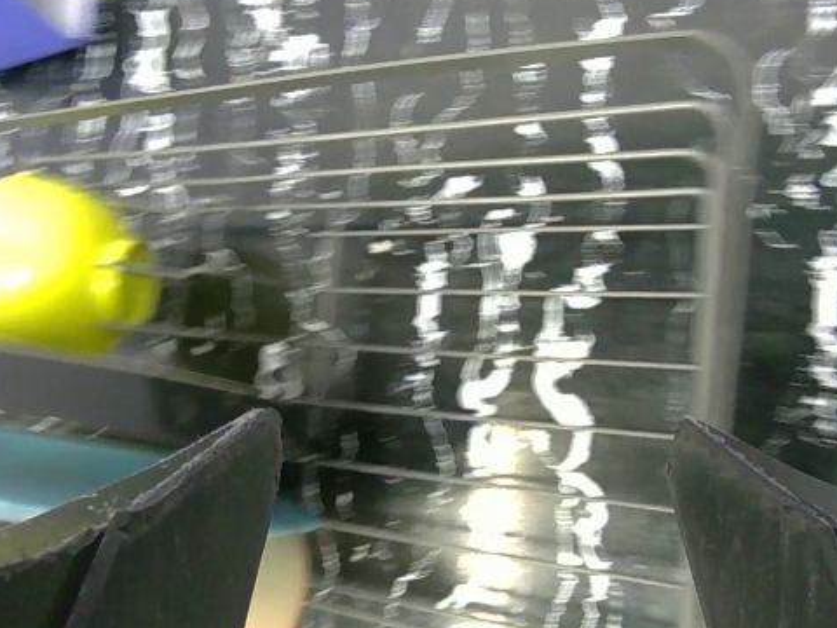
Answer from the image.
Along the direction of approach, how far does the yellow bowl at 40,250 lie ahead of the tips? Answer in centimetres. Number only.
16.9

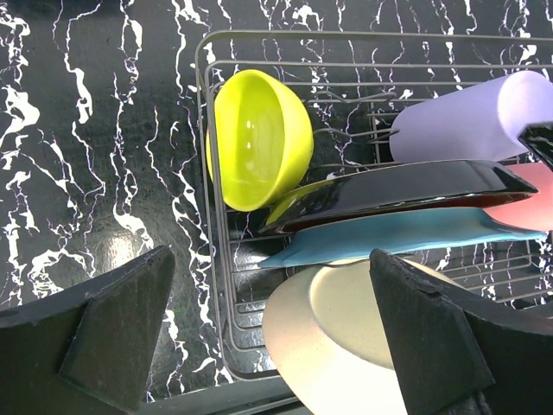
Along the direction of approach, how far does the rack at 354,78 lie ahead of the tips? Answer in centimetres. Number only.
28.6

